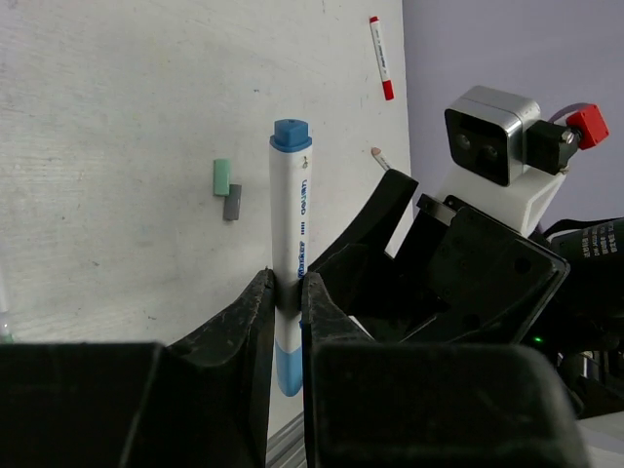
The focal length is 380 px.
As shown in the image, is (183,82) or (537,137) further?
(183,82)

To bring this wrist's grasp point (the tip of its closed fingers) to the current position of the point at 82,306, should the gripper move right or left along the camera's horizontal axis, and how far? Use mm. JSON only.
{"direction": "left", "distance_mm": 132}

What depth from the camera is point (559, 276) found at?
0.16 m

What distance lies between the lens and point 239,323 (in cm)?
9.2

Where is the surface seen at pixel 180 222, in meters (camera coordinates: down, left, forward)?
(-0.011, 0.096, 0.295)

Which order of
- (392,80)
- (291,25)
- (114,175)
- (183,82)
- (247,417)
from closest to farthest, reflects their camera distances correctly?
1. (247,417)
2. (114,175)
3. (183,82)
4. (291,25)
5. (392,80)

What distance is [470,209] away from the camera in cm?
20.3

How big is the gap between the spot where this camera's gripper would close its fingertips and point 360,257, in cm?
8.5

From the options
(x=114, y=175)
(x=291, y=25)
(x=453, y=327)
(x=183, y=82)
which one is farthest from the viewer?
(x=291, y=25)

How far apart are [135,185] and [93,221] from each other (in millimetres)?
39

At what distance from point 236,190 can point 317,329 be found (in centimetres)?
25.8

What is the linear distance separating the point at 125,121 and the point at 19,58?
6.4cm

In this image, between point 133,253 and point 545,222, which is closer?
point 133,253

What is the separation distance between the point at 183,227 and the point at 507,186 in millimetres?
223

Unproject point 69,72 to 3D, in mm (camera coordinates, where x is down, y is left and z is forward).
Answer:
(-100, 142, 229)

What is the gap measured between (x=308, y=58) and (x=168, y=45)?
19.5 cm

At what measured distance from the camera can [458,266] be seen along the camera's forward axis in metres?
0.20

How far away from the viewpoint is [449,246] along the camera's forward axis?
20.9 centimetres

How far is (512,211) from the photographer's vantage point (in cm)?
19.5

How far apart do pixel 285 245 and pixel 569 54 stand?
689 millimetres

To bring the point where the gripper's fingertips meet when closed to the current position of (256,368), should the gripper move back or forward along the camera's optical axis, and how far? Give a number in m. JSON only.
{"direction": "back", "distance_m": 0.065}

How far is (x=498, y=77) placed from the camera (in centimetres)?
64.8

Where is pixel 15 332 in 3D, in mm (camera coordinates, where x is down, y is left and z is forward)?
(52, 158, 206)

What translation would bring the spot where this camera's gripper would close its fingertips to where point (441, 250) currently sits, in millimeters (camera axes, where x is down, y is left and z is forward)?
(-10, -81, 63)

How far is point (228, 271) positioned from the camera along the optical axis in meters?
0.34

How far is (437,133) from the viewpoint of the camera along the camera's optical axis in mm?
716

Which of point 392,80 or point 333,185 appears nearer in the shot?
point 333,185
